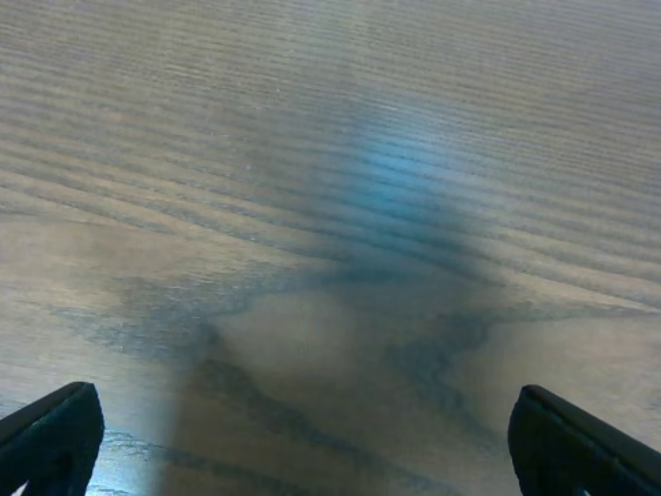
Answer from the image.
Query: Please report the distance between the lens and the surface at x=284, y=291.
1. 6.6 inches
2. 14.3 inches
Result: 1
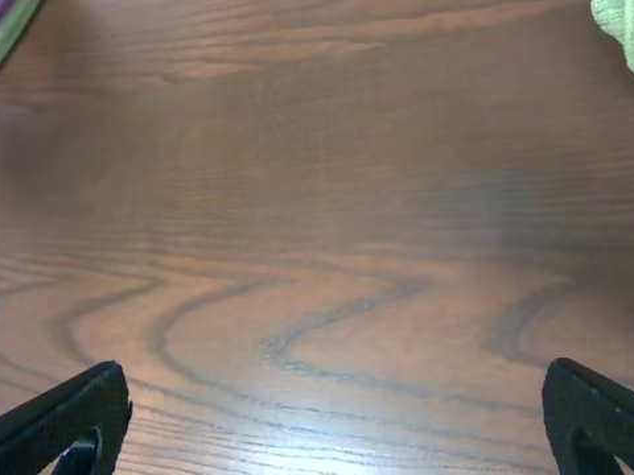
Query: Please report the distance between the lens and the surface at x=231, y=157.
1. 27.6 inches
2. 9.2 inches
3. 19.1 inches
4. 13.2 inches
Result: 4
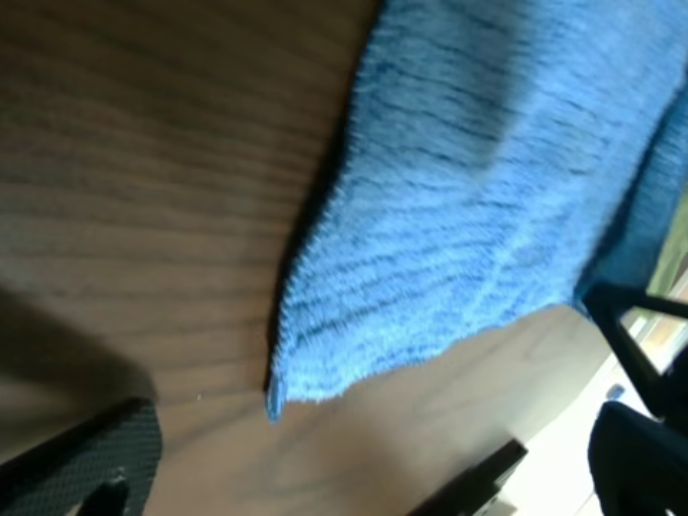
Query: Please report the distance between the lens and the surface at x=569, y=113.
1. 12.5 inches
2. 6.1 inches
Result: 2
